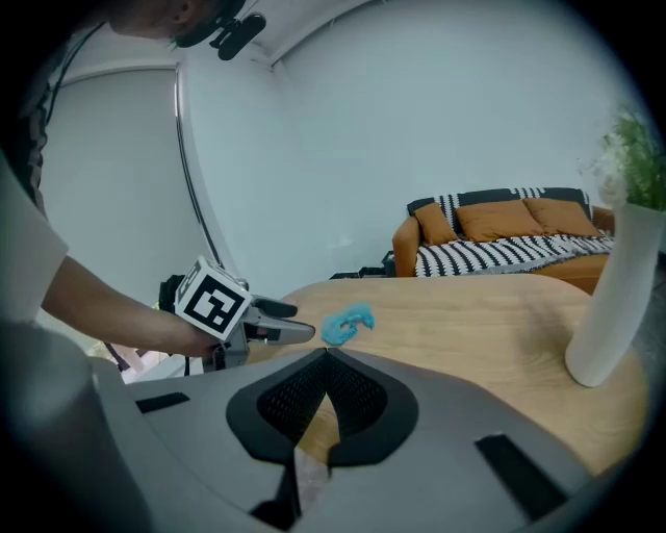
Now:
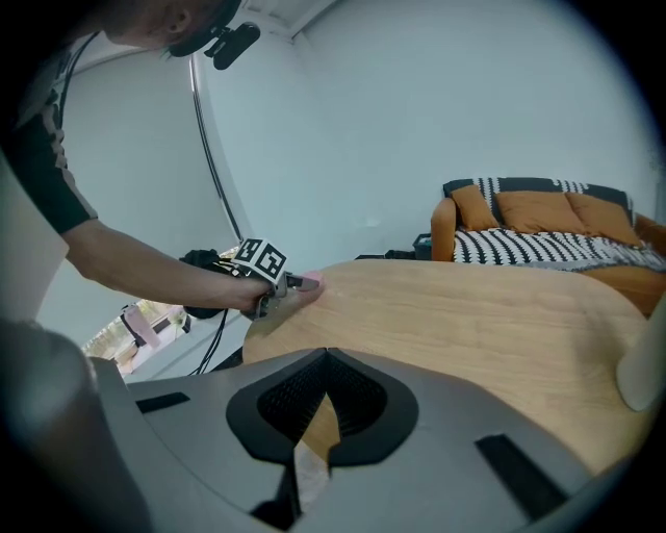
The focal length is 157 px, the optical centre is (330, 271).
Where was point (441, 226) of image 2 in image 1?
[402, 245]
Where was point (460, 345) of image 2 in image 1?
[406, 347]
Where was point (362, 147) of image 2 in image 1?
[332, 173]
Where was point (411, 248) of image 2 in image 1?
[381, 264]
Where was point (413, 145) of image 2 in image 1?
[378, 170]
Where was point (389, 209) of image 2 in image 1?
[359, 230]
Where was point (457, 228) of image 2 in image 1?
[420, 244]
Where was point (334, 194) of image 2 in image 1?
[308, 217]
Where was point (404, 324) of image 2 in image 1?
[361, 333]
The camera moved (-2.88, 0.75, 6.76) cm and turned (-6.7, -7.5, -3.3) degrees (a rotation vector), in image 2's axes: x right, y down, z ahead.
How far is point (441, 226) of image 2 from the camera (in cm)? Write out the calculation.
Same point in image 1: (402, 245)
Lens distortion: too large to triangulate
Depth ~ 54.9 cm
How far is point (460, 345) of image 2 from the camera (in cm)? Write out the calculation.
Same point in image 1: (406, 347)
Lens distortion: too large to triangulate
Depth ~ 18.1 cm
